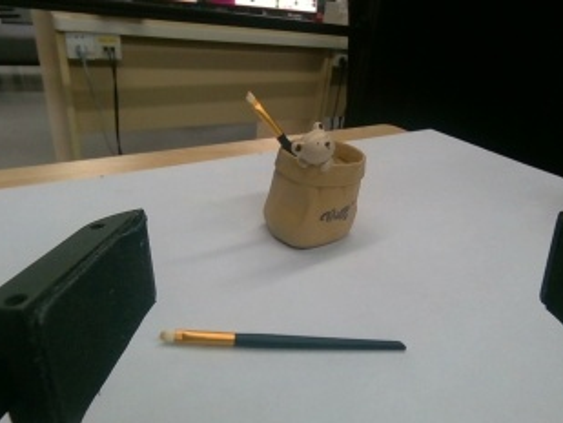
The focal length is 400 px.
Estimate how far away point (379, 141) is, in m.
0.661
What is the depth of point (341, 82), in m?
2.036
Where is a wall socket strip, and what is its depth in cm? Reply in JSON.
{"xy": [90, 42], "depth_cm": 133.9}
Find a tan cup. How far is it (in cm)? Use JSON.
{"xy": [310, 208], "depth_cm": 32.2}
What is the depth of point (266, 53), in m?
1.775
